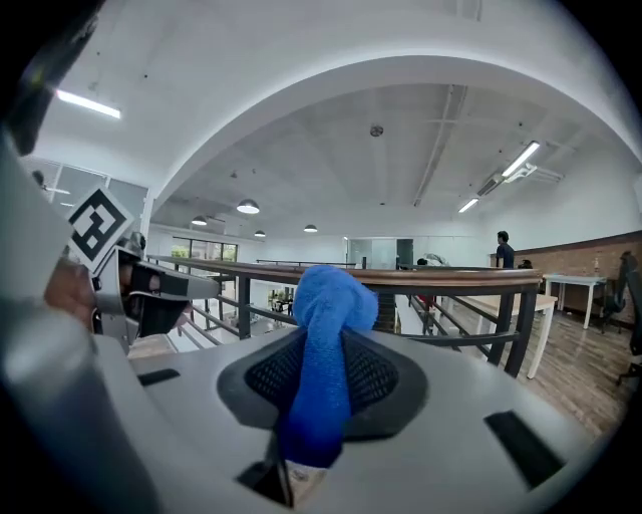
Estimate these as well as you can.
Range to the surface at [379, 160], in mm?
3420 millimeters
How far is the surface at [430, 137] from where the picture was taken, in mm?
2280 millimeters
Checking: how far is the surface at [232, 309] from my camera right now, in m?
7.418 meters
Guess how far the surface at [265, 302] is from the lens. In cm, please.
931.6 centimeters
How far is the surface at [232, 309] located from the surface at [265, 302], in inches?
90.4 inches
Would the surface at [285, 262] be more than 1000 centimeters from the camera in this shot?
No
